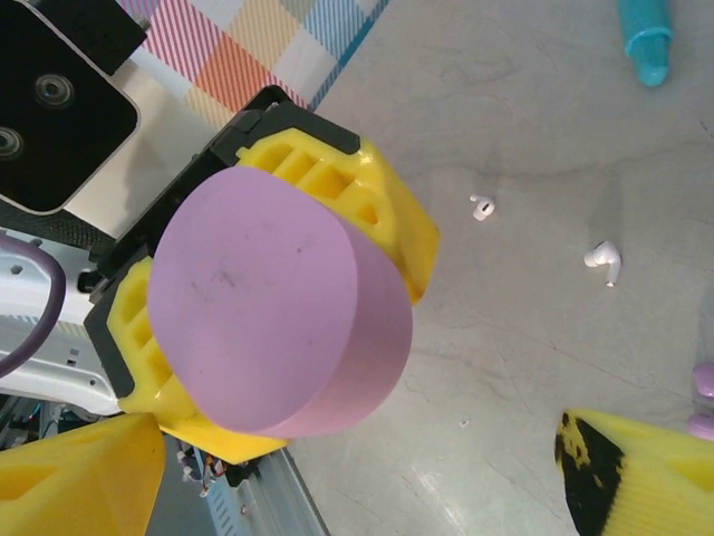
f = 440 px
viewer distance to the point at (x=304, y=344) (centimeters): 7
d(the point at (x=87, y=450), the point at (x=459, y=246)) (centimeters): 38
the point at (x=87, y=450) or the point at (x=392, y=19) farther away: point at (x=392, y=19)
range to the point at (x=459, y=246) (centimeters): 42
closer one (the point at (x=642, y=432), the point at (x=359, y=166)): point at (x=642, y=432)
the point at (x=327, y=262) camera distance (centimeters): 7
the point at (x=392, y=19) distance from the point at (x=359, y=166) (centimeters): 66
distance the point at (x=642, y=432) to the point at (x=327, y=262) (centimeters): 6
